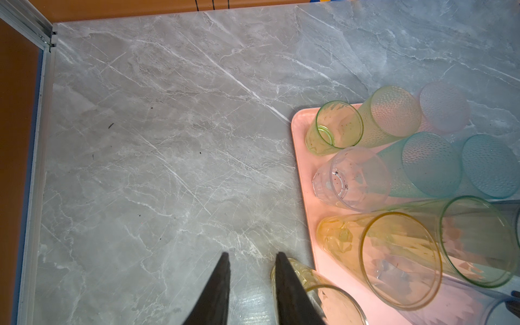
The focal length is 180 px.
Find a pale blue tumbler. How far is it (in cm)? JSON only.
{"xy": [421, 160], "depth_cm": 22.8}
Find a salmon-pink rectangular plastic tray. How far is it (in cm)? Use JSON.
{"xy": [382, 315], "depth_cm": 29.1}
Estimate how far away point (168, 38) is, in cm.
38.5
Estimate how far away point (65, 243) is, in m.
0.291
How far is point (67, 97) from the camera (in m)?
0.344
